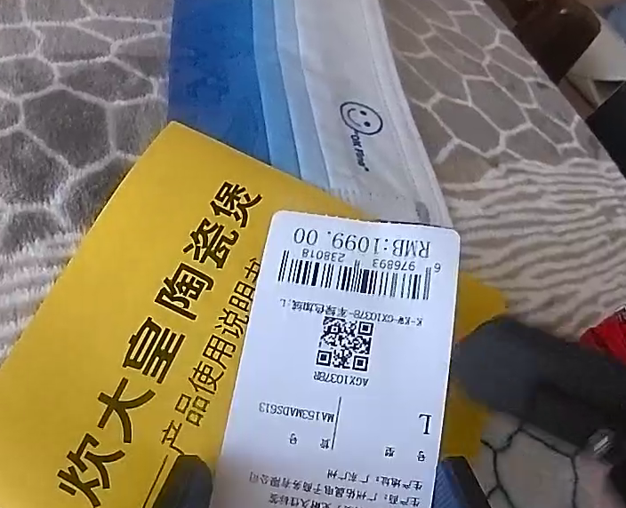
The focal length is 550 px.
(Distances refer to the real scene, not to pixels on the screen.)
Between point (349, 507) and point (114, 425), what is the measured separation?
57 mm

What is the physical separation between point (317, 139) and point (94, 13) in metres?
0.106

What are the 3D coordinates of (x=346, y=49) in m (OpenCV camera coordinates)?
(0.014, -0.087, 0.221)

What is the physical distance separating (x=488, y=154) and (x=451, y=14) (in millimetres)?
119

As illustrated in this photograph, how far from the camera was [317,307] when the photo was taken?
5.21 inches

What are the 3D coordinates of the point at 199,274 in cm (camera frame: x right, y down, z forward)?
(-2.9, 0.5, 14.1)

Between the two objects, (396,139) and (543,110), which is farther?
(543,110)

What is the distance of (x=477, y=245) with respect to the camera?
19.5cm

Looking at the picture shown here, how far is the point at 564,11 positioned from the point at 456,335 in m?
0.441

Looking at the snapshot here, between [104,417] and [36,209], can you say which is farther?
[36,209]

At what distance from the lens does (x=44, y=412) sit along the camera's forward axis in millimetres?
113

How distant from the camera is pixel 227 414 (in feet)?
0.409

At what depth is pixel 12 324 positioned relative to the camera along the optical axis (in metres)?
0.124

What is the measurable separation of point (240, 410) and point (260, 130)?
3.79 inches

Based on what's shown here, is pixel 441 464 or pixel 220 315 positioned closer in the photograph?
pixel 441 464

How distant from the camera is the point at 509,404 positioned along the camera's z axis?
11.5cm

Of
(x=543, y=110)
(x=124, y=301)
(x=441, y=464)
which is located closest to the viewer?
(x=441, y=464)

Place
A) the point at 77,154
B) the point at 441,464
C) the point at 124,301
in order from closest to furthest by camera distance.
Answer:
the point at 441,464 → the point at 124,301 → the point at 77,154

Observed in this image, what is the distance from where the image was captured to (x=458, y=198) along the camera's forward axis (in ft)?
0.673

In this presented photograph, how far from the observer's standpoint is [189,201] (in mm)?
151

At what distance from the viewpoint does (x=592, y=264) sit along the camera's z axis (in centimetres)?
21.8

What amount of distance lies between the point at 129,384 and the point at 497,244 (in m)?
0.141

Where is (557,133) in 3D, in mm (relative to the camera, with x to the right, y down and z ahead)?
(128, -67, 266)
